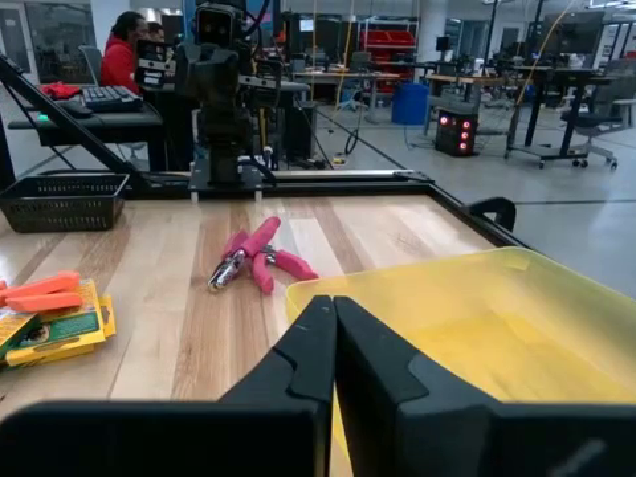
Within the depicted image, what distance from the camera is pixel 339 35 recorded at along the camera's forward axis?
18.122ft

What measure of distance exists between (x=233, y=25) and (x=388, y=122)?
637.8 centimetres

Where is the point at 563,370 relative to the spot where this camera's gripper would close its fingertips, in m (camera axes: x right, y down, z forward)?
(0.200, 0.091, 0.258)

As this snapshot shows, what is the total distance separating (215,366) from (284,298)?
120 millimetres

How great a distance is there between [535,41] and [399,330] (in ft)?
17.047

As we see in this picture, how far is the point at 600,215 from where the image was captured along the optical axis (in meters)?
3.358

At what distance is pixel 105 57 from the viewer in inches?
117.24

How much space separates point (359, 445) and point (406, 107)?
21.676 feet

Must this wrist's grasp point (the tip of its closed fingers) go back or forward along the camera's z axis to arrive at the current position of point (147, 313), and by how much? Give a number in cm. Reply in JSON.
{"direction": "forward", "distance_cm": 29.9}

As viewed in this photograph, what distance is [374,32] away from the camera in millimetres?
5559

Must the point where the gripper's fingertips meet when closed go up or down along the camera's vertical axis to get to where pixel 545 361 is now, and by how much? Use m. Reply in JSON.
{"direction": "down", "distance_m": 0.086}

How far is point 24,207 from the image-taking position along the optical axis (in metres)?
0.535

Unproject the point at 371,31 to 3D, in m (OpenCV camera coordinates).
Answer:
(0.679, -2.659, 5.562)

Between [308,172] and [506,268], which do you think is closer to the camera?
[506,268]

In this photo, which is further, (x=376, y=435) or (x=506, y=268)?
(x=506, y=268)

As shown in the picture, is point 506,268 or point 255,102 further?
point 255,102

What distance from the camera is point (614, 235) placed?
2997mm

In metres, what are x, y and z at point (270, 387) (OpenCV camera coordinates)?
(-0.007, 0.022, 0.062)

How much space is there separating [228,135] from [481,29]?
562.4 centimetres

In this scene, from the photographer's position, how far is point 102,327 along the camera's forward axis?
0.348 meters

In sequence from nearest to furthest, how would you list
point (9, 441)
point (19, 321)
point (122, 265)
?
point (9, 441), point (19, 321), point (122, 265)

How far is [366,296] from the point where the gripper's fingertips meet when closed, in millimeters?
263

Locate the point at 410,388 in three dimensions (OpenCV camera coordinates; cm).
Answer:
(1.3, 2.1, 6.2)

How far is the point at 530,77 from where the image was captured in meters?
4.662

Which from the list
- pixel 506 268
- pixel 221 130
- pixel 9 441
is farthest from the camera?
pixel 221 130

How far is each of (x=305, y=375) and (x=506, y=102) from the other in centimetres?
667.6

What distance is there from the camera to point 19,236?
0.550m
